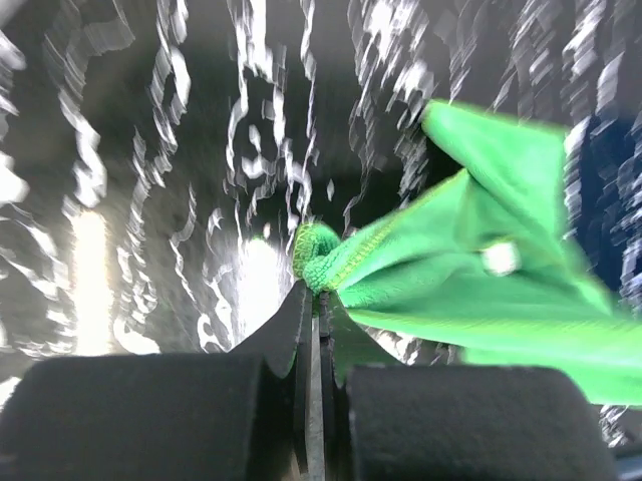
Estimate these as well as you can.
Q1. what is the distance from camera to the spot at pixel (x=49, y=28) minus the distance to the spot at pixel (x=326, y=309)
A1. roughly 0.129 metres

Q2. Is it more than 0.5 metres from the camera to the spot at pixel (x=282, y=71)?
A2. no

Q3. If you measured straight from the spot at pixel (x=49, y=28) to the spot at pixel (x=149, y=39) with a ruler, what would you get?
A3. roughly 0.058 metres

Q4. I want to know how far the spot at pixel (x=149, y=39) is from the camera.
A4. roughly 0.261 metres

Q5. Give me the direct distance from the spot at pixel (x=286, y=130) to the spot at pixel (x=326, y=309).
A5. roughly 0.215 metres

Q6. What is the direct line distance between the spot at pixel (x=308, y=280) and the spot at pixel (x=384, y=414)?
A6. roughly 0.103 metres

Q7. distance from camera to the spot at pixel (x=286, y=130)?
A7. roughly 0.298 metres

